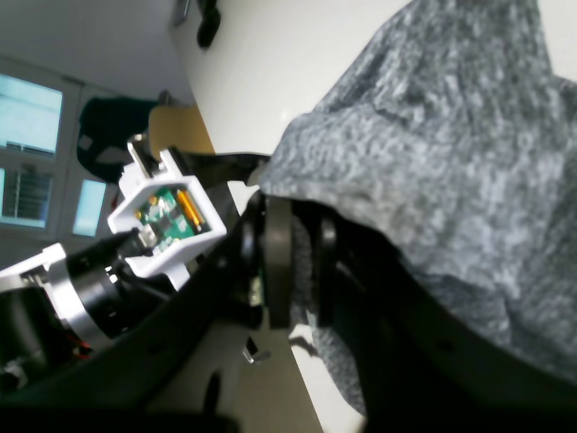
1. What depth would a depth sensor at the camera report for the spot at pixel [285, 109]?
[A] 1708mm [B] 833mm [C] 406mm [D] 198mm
C
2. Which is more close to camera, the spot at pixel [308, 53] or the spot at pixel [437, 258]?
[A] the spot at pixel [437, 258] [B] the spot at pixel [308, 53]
A
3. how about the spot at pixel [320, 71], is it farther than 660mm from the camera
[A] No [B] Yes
A
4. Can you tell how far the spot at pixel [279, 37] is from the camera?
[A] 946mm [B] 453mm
B
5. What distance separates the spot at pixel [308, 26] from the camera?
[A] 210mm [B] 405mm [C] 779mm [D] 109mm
B
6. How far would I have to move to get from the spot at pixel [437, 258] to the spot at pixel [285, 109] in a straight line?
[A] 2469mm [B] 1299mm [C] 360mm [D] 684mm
C
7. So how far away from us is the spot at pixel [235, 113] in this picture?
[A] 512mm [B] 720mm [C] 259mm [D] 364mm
A
